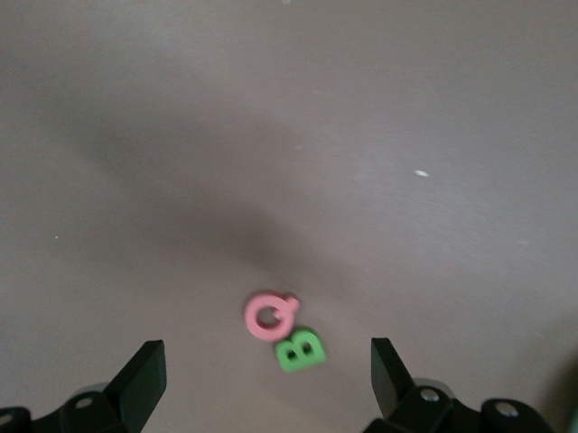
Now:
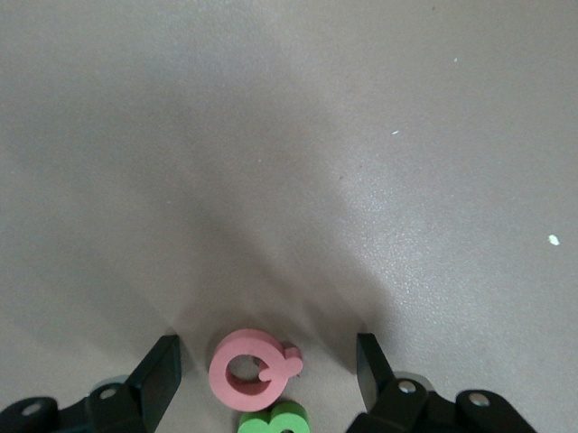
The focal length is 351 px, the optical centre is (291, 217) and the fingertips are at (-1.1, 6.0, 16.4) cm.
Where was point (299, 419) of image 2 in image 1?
[309, 334]
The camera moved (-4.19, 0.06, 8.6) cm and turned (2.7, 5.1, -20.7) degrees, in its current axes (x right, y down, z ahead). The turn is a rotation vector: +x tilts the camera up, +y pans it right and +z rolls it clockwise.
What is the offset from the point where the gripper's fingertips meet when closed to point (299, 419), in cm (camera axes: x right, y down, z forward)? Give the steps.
In image 1: (309, 334)
Lens distortion: small
Corrected for the turn = (309, 334) rotated by (-2.7, -5.1, 20.7) degrees = (232, 346)
Parallax in y = 346 - 419 = -73 px
Pixels from centre = 346 - 217 = 129 px
Depth = (focal length × move down - pixels from centre × move ahead) / parallax = (351 × 0.06 - 129 × 8.6) / (-73) = (21.06 - 1109.4) / (-73) = -1088.34 / (-73) = 14.9 cm
Right of the camera = (x - centre x) × depth / focal length = (299 - 291) × 14.9 / 351 = 0.3 cm
Down from the camera = (y - centre y) × depth / focal length = (419 - 217) × 14.9 / 351 = 8.6 cm
Offset = (right, down, depth) - fingertips = (0.3, 8.6, 14.9) - (-1.1, 6.0, 16.4) = (1.4, 2.6, -1.5) cm
Between the fingers? no
